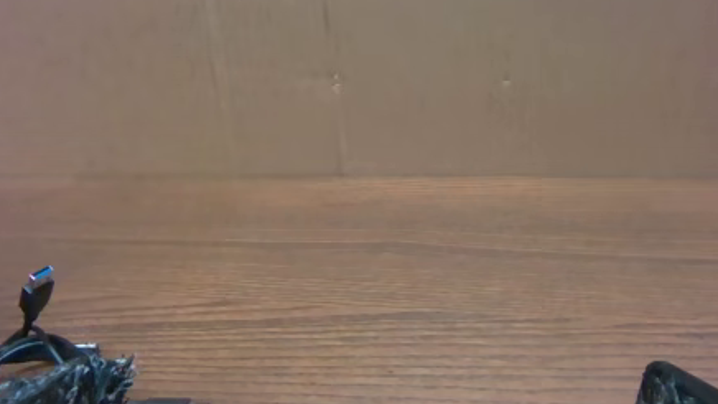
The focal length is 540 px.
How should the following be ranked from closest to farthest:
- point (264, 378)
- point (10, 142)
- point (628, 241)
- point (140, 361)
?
point (264, 378)
point (140, 361)
point (628, 241)
point (10, 142)

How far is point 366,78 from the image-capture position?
1.974ft

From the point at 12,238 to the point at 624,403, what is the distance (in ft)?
1.99

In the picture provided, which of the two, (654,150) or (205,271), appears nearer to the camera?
(205,271)

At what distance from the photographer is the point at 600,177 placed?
0.59 meters

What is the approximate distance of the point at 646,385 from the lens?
3.61 inches

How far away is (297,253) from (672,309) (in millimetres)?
313

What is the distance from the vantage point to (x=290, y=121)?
64.5 cm

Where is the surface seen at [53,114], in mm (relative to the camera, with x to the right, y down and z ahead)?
(-402, -116, 714)

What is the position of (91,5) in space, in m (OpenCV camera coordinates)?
(-0.317, -0.233, 0.637)

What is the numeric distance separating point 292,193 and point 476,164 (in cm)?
21.7

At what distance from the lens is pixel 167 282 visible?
0.48 m

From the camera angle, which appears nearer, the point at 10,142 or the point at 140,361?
the point at 140,361

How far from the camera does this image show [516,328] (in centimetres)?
37.8

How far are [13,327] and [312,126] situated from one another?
0.35 meters

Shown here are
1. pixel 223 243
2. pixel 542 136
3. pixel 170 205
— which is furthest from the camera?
pixel 170 205

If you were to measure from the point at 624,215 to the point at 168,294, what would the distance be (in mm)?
427

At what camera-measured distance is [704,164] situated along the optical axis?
0.56m

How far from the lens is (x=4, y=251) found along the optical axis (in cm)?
56.5

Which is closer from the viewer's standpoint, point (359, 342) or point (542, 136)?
point (359, 342)

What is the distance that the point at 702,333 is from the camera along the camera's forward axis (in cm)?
35.3

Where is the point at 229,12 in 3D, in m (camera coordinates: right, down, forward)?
(-0.145, -0.214, 0.604)

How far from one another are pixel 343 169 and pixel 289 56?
14.6cm
